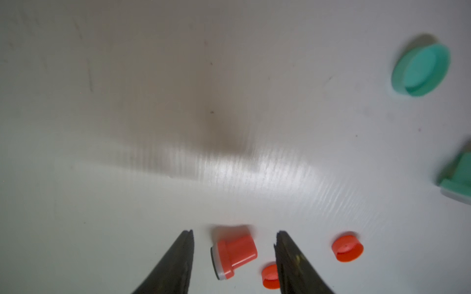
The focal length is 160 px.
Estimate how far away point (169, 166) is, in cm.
11.7
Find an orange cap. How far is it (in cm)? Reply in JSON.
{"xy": [347, 247], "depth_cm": 16.0}
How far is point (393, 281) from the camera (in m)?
0.193
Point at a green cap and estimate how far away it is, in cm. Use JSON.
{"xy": [419, 72], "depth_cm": 9.9}
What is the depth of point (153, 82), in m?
0.096
